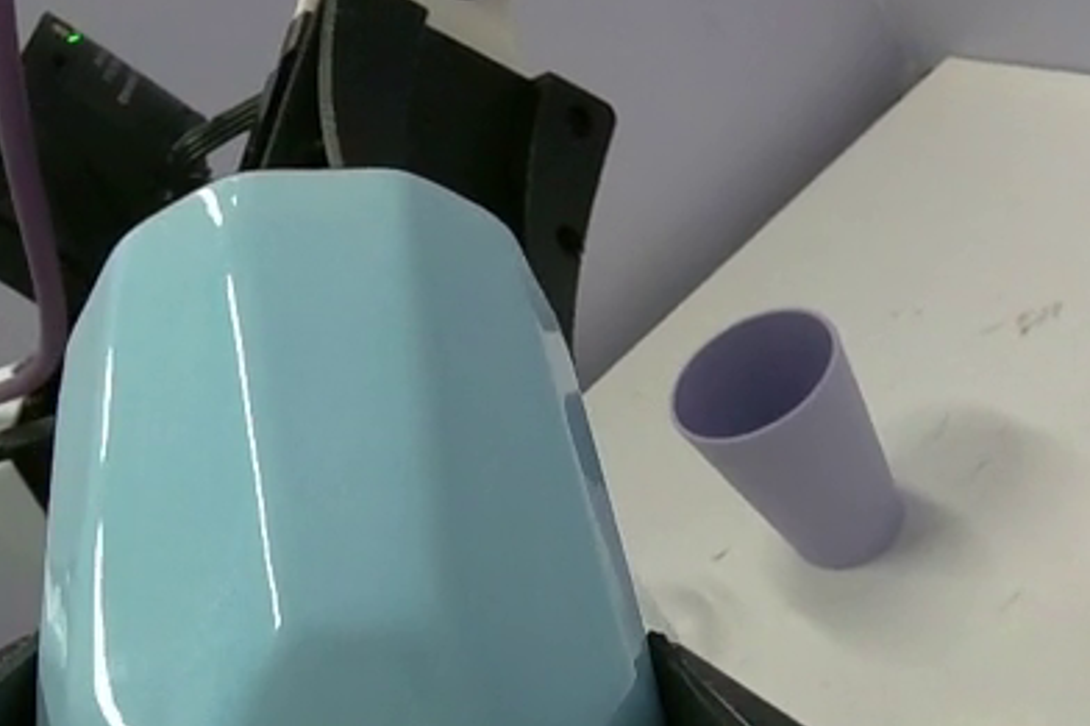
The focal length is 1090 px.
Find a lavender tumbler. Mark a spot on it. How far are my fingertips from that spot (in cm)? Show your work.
Where the fingertips would meet: at (349, 664), depth: about 14.9 cm
Lavender tumbler: at (791, 438), depth: about 51.2 cm
Ahead = object depth - fingertip depth = 51.2 - 14.9 = 36.3 cm
Right of the fingertips: about 19.4 cm
Down from the fingertips: about -6.1 cm
Total distance = sqrt(ahead^2 + right^2 + down^2) = sqrt(36.3^2 + 19.4^2 + (-6.1)^2) = 41.6 cm
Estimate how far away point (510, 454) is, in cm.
13.1
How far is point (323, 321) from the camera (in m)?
0.135
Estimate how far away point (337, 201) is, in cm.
14.9
